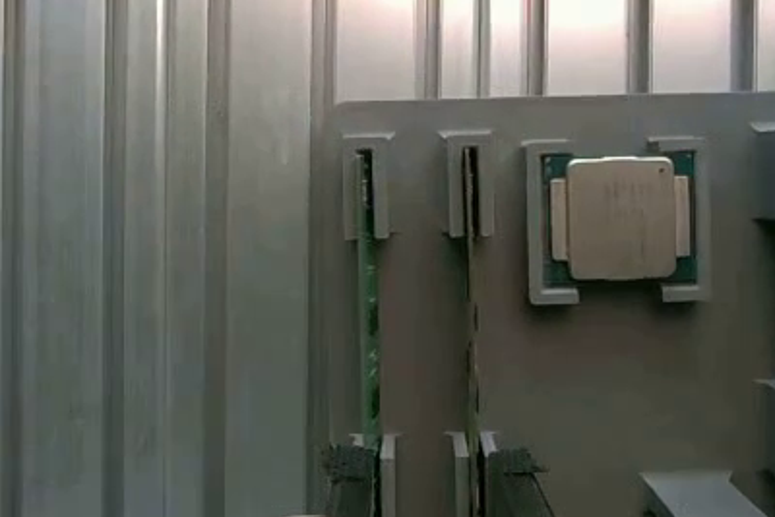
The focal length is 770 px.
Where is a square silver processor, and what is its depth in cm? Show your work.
Pixel: (620, 196)
Edge pixels: (620, 157), (620, 279)
Size in the image = 279 - 157 = 122 px
Physical size ~ 4.3 cm
Depth = focal length * physical size / size in the image = 770 * 4.3 / 122 = 27.1 cm
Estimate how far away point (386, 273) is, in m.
0.28
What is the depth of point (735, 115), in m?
0.28
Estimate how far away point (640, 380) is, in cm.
28.2
